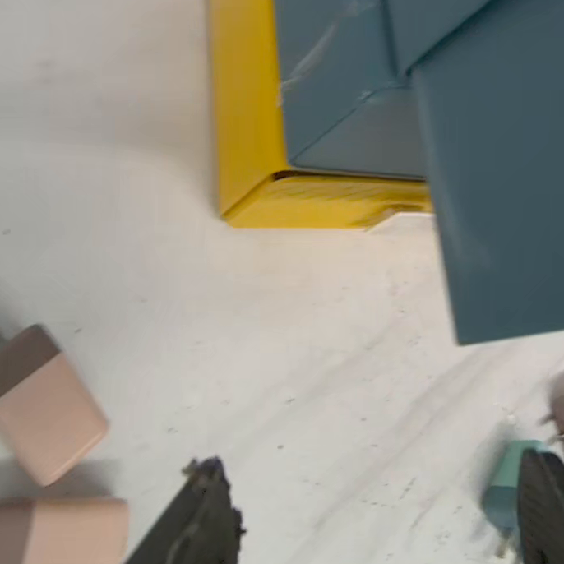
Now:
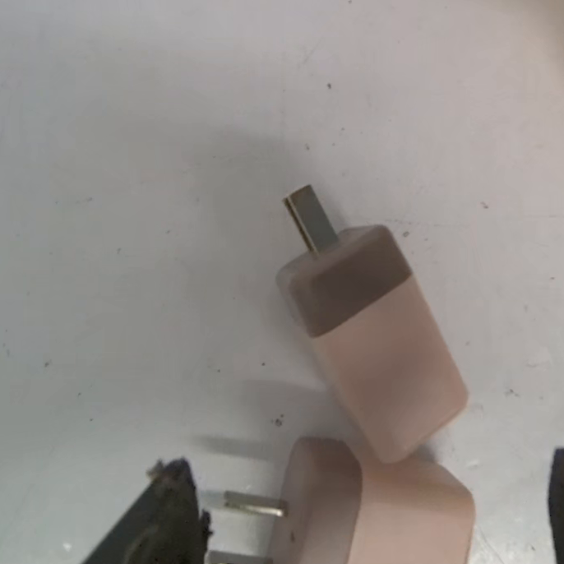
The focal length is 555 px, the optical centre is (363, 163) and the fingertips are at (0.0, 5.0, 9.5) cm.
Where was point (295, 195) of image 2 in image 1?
out of view
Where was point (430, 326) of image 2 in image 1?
[77, 386]
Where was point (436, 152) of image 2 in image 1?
[101, 267]
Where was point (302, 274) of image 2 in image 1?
out of view
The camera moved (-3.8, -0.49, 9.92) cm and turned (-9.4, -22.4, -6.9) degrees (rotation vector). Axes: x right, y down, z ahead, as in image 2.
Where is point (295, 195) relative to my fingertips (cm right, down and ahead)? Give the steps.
Match in image 1: out of view, so can't triangulate
Estimated depth ≈ 15.8 cm
Right of the camera = (x − centre x) × depth ÷ focal length = (295 − 363) × 15.8 ÷ 555 = -1.9 cm
Down from the camera = (y − centre y) × depth ÷ focal length = (195 − 163) × 15.8 ÷ 555 = 0.9 cm
Offset = (right, down, depth) − fingertips = (-1.9, 0.9, 15.8) − (0.0, 5.0, 9.5) = (-1.9, -4.1, 6.3) cm
Between the fingers? no
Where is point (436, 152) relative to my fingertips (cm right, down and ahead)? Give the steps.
Match in image 1: (101, 267)
Lens distortion: small
With the camera's turn undone = (101, 267) rotated by (9.4, 22.4, 6.9) degrees = (333, 152)
Parallax in x = 333 − 436 = -103 px
Pixels from centre = 333 − 363 = -30 px
Depth = (focal length × move right − pixels from centre × move ahead) ÷ parallax = (555 × (-3.8) − (-30) × 9.92) ÷ (-103) = (-2109 − (-297.6)) ÷ (-103) = -1811.4 ÷ (-103) = 17.6 cm
Right of the camera = (x − centre x) × depth ÷ focal length = (436 − 363) × 17.6 ÷ 555 = 2.3 cm
Down from the camera = (y − centre y) × depth ÷ focal length = (152 − 163) × 17.6 ÷ 555 = -0.3 cm
Offset = (right, down, depth) − fingertips = (2.3, -0.3, 17.6) − (0.0, 5.0, 9.5) = (2.3, -5.3, 8.1) cm
Between the fingers? no
